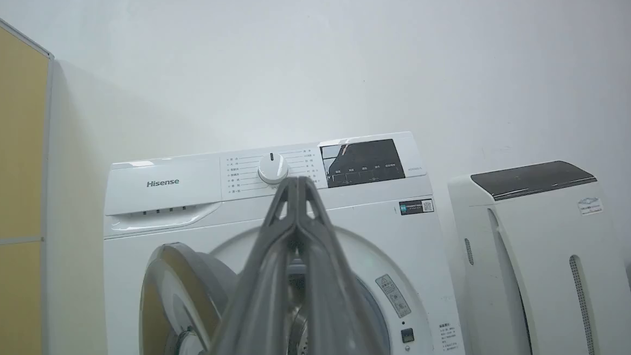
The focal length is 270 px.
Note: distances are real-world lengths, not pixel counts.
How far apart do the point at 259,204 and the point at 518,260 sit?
674mm

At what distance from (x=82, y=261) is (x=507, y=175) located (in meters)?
1.38

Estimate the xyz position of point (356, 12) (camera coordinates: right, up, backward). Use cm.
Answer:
(17.4, 69.8, -109.5)

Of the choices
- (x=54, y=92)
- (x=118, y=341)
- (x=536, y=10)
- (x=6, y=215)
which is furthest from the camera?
(x=536, y=10)

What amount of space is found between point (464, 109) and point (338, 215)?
0.89 m

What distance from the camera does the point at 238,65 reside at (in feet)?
3.31

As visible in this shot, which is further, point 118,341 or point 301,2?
point 301,2

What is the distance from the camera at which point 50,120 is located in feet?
2.93

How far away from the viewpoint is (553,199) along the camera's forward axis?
28.07 inches

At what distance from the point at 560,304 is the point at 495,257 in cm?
18.5

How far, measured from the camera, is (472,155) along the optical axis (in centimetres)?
106.7

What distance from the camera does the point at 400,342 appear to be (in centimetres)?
48.2

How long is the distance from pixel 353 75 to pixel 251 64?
0.41m

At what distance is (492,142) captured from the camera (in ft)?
3.55

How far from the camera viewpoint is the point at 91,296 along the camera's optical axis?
33.20 inches

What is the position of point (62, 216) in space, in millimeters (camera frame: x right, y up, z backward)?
(-886, -139, -856)

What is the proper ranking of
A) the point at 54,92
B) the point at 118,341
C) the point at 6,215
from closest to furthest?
the point at 118,341 < the point at 6,215 < the point at 54,92

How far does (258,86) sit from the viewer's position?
1008 millimetres

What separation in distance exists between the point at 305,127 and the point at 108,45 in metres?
0.84

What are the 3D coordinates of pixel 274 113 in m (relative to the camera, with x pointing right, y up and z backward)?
(-0.160, 0.247, -1.003)

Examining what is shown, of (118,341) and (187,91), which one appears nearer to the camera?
(118,341)

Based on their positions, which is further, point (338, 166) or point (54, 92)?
point (54, 92)

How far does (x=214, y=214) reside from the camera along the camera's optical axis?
45.6 centimetres
